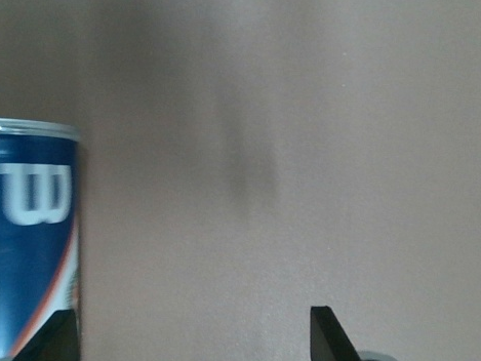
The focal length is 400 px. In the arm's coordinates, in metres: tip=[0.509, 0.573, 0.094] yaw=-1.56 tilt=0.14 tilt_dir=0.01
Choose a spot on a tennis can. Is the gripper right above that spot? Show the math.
Tennis can: at (3, 256)
Going straight down, the gripper lands at: (203, 271)
Offset right in the image ≈ -0.100 m
Offset up in the image ≈ 0.021 m
Image right, in the arm's axes = (cos(yaw), sin(yaw)) = (cos(-1.56), sin(-1.56)) = (0.011, -1.000)
Image up, in the arm's axes = (-sin(yaw), cos(yaw)) = (1.000, 0.011)
Move = offset right · image right + offset up · image up = -0.100 · (0.011, -1.000) + 0.021 · (1.000, 0.011) = (0.020, 0.100) m
Target = tip + move = (0.509, 0.573) + (0.020, 0.100) = (0.529, 0.673) m
Distance to move = √(0.020² + 0.100²) = 0.102 m
Lined up (within 0.02 m)? 0.102 ≥ 0.02, so no
